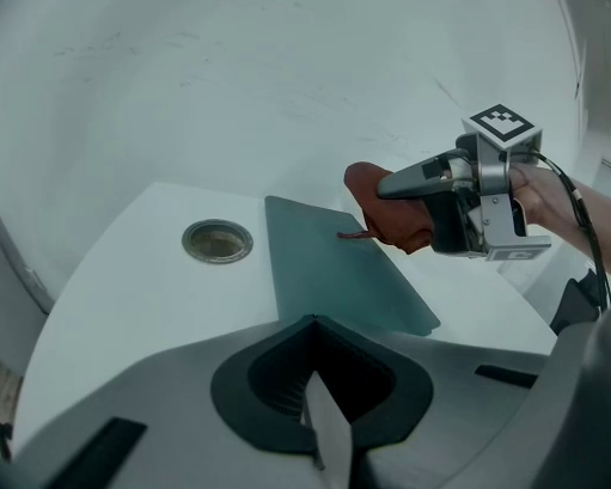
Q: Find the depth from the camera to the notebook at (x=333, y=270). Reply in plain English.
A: The depth is 18.1 centimeters.
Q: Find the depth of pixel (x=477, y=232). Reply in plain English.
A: The depth is 12.2 centimeters.
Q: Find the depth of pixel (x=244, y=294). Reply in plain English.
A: The depth is 14.1 centimeters.
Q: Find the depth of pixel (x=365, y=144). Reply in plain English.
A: The depth is 28.0 centimeters.
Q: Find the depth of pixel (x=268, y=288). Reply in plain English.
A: The depth is 15.3 centimeters.
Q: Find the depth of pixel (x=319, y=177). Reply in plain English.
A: The depth is 30.0 centimeters.
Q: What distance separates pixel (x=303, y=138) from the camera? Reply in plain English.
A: That's 25.5 centimeters.
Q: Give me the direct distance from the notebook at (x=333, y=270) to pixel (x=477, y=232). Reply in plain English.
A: I get 14.3 centimeters.
